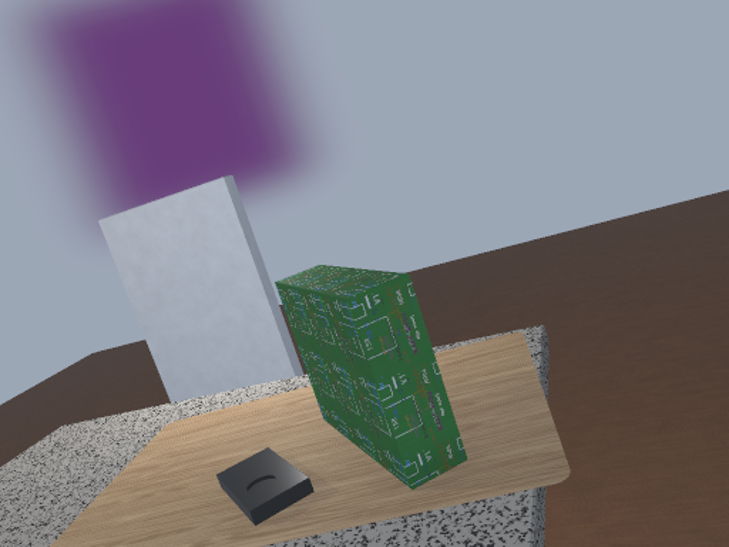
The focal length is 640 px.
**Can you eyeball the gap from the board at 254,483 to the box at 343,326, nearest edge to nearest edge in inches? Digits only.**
2.5

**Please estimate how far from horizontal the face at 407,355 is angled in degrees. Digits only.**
90

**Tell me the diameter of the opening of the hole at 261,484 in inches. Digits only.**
1.2

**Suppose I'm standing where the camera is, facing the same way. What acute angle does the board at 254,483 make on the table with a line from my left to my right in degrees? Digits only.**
61

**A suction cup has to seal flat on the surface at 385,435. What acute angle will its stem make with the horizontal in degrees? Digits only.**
0

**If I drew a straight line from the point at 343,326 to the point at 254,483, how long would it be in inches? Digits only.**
7.8

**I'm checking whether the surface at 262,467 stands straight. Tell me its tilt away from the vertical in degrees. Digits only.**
90

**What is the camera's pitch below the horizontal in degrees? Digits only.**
10

